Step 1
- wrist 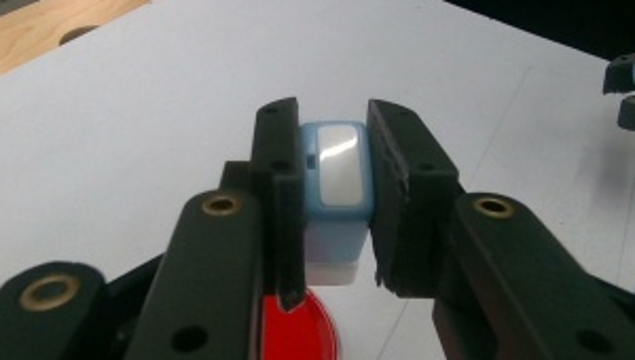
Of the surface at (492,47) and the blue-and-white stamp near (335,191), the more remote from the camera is the surface at (492,47).
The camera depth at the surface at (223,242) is 0.07 m.
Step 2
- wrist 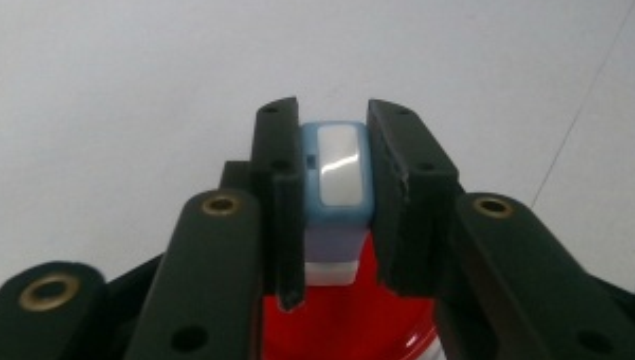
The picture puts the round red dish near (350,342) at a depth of 0.13 m.
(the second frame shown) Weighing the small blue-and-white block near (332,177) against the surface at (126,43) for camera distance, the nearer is the small blue-and-white block near (332,177).
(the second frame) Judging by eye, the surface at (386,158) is 0.10 m from the camera.
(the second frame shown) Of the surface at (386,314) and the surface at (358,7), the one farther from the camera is the surface at (358,7).
